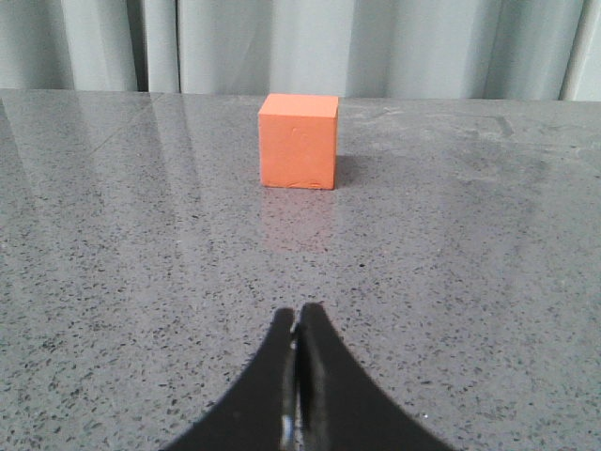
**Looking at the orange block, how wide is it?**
2.3 in

